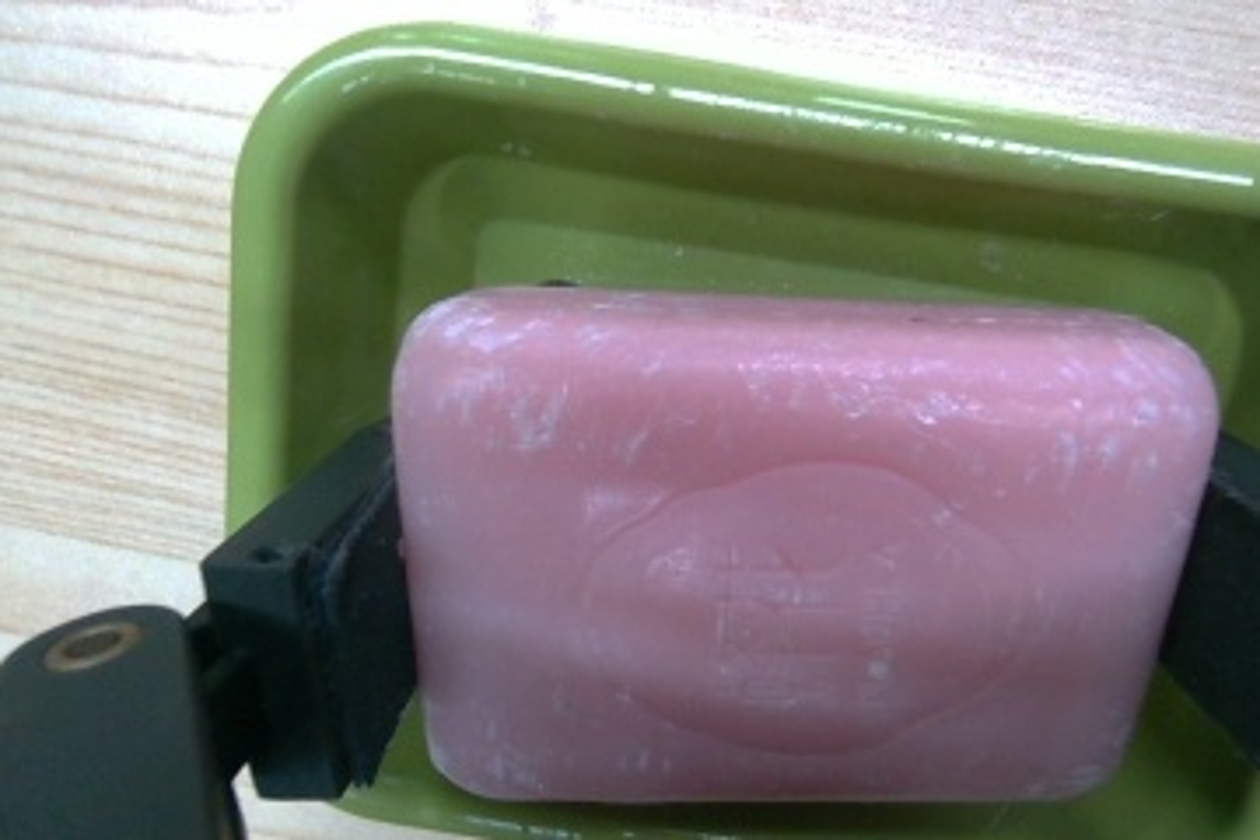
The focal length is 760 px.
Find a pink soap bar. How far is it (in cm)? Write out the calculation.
Position in the image: (799, 523)
Edges: (409, 538), (1178, 569)
Size in pixels = sqrt((1178 - 409)^2 + (569 - 538)^2) = 770 px
Real size: about 7.5 cm
Depth = focal length * real size / size in pixels = 760 * 7.5 / 770 = 7.4 cm
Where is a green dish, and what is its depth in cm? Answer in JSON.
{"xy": [470, 159], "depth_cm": 9.5}
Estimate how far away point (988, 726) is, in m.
0.077
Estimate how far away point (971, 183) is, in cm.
7.9
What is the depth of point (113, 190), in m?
0.115
